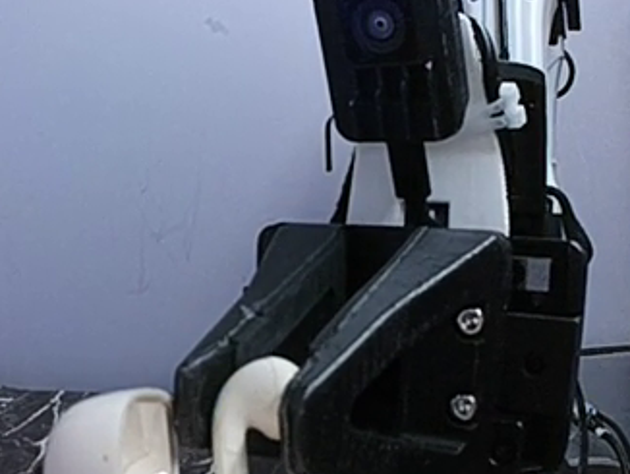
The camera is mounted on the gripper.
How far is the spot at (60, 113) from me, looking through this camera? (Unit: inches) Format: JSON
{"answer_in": 28.0}
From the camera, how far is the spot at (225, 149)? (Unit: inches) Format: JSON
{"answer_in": 28.4}
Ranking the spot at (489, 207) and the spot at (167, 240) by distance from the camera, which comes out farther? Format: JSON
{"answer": "spot at (167, 240)"}
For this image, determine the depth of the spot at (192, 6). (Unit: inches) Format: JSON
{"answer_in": 27.3}
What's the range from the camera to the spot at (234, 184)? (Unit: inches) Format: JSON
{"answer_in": 28.7}
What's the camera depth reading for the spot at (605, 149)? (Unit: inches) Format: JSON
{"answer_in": 28.5}
